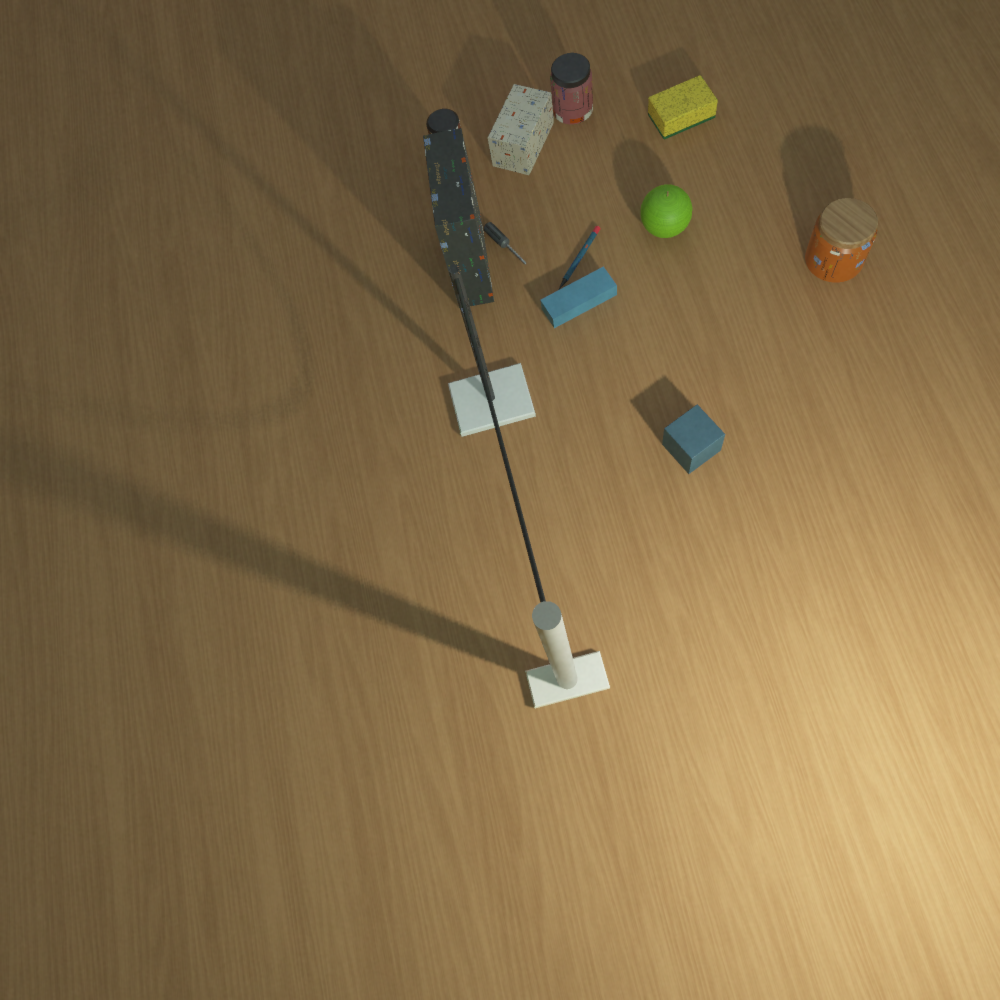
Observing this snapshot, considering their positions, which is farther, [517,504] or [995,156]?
[995,156]

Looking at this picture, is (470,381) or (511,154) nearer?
(470,381)

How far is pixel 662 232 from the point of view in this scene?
56.34 inches

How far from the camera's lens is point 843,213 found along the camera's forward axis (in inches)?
52.44

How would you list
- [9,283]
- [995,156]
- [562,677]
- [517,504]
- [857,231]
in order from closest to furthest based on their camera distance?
[517,504] < [562,677] < [857,231] < [995,156] < [9,283]

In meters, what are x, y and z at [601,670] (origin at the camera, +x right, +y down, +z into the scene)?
(0.138, 0.232, 1.233)

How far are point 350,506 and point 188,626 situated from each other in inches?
11.67

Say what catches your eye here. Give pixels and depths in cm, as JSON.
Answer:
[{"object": "jar", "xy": [841, 240], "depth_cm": 131.7}, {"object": "screwdriver", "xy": [500, 238], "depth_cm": 148.7}]

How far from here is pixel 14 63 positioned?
1788 millimetres

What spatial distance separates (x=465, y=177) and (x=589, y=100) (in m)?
0.380

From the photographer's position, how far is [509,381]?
1.400m

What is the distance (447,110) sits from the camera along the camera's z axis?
144.5 centimetres

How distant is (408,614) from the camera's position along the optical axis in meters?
1.308

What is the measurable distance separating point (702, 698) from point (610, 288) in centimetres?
64.0

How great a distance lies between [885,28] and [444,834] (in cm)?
150.3

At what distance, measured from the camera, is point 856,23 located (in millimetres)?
1573

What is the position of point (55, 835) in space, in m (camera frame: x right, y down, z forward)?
(-0.619, 0.467, 1.260)

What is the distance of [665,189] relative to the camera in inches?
55.74
